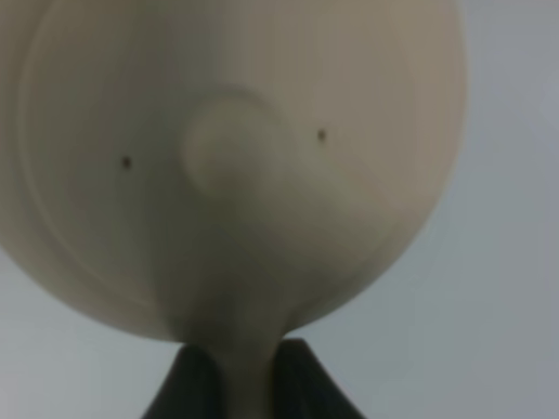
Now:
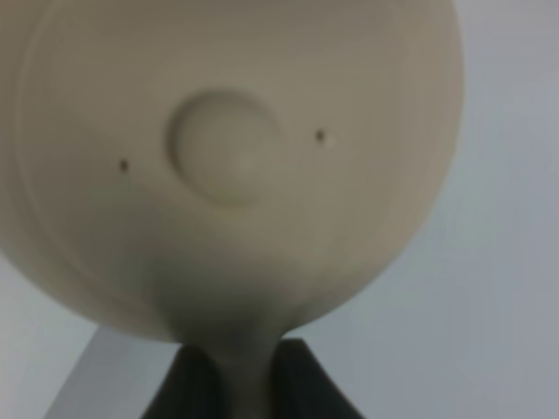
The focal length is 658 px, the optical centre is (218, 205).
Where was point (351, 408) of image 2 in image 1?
on the gripper
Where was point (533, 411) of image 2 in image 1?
out of view
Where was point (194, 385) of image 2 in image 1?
on the gripper
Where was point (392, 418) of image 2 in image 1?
out of view
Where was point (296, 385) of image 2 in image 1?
on the gripper
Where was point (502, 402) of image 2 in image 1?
out of view
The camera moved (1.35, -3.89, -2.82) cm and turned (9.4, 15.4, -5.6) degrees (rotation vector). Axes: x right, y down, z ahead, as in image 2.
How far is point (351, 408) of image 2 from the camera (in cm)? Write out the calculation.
Same point in image 1: it moves with the camera, so can't triangulate
Depth by eye ≈ 9.0 cm
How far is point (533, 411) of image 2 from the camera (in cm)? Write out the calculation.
Same point in image 1: out of view, so can't triangulate
Depth by eye ≈ 41.5 cm
